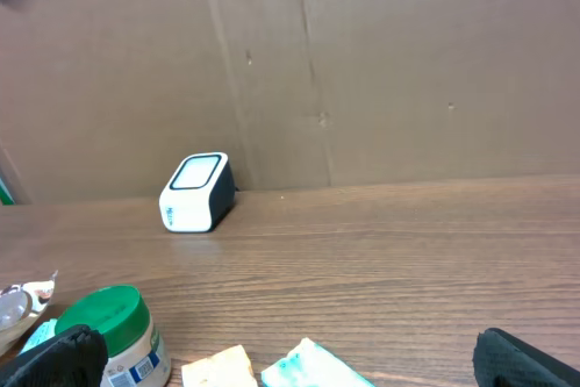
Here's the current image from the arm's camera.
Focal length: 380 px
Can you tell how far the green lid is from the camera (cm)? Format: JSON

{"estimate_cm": 29.5}

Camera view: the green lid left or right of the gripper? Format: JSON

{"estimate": "left"}

